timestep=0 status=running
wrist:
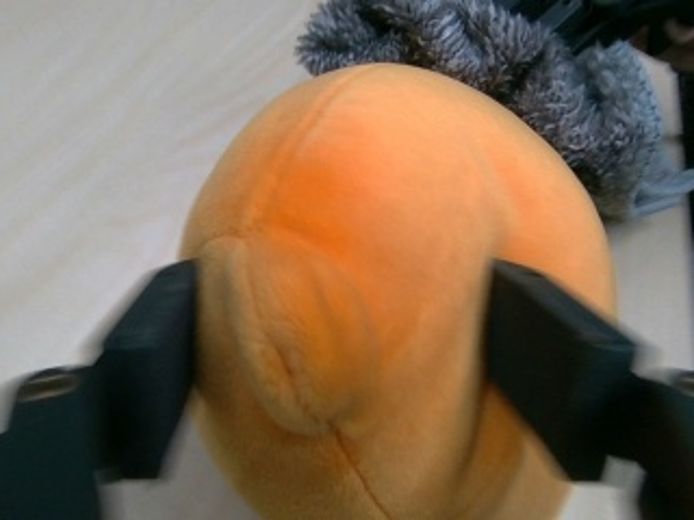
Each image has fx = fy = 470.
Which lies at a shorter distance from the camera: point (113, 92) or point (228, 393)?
Pretty sure it's point (228, 393).
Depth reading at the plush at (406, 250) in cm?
That's 8.8 cm.
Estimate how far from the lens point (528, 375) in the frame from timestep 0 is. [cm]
Somewhere near 8.2 cm.
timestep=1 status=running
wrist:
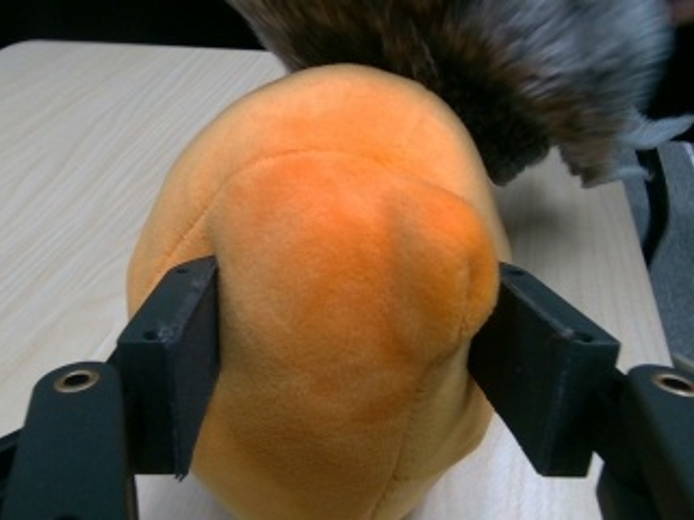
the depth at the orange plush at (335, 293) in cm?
It's about 7.9 cm away.
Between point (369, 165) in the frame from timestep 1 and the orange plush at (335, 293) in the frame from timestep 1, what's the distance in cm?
It comes to 2.3 cm.
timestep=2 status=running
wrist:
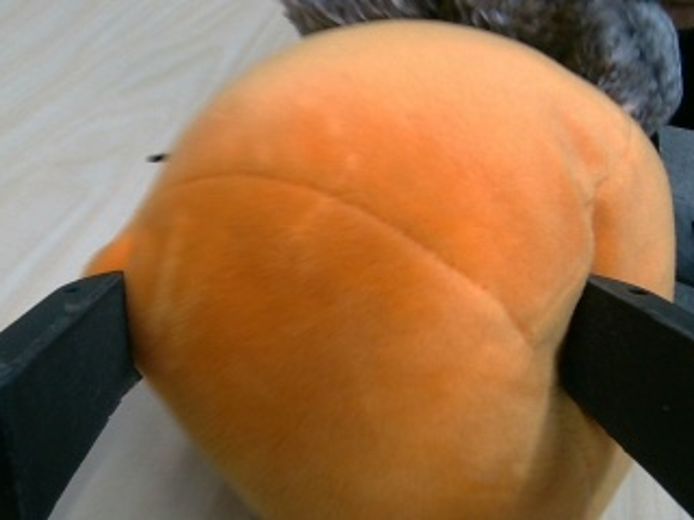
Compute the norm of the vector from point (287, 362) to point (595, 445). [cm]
Looks like 6.1 cm.
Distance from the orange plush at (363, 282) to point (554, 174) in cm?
About 3.8 cm, straight-line.
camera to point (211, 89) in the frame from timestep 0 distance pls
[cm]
Roughly 27.4 cm from the viewpoint.
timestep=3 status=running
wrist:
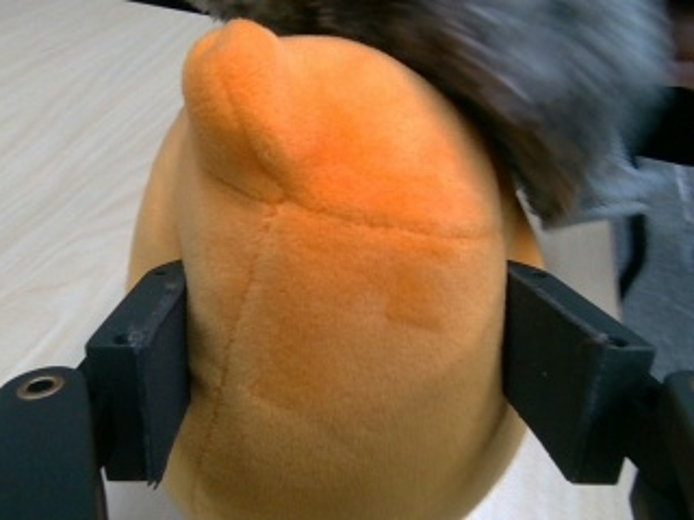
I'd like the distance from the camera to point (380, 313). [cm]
7.5 cm from the camera.
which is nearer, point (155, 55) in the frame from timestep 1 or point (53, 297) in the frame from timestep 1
Point (53, 297) in the frame from timestep 1 is closer to the camera.
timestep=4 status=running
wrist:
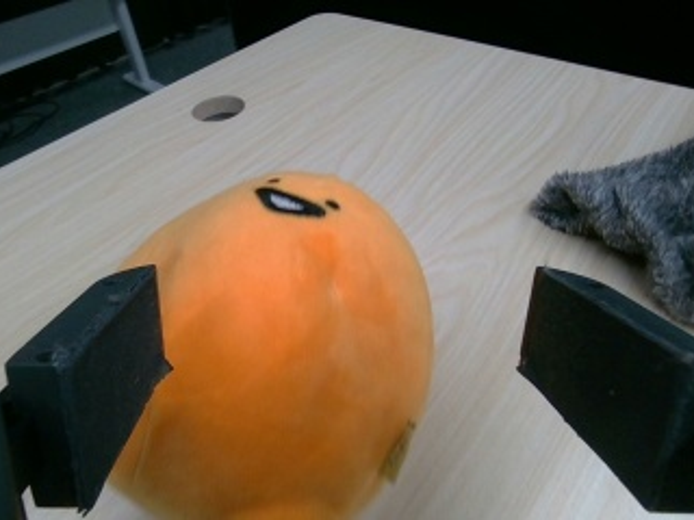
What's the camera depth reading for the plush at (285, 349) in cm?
Approximately 12.8 cm.
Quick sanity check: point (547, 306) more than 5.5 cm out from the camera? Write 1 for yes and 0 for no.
1
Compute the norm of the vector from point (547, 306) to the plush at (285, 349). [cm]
Somewhere around 6.6 cm.
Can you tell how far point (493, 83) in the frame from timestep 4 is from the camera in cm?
About 44.2 cm.
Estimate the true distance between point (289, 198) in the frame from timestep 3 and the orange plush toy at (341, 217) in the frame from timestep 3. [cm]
My estimate is 0.9 cm.
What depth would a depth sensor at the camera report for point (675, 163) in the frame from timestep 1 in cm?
The depth is 153.2 cm.
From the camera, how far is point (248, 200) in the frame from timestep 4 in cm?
It's 16.0 cm away.
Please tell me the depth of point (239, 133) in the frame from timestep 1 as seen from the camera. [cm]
Roughly 9.1 cm.
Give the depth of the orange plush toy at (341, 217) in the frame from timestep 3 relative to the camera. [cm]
Around 7.3 cm.
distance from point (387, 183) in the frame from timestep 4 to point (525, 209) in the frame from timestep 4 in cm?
Around 9.4 cm.
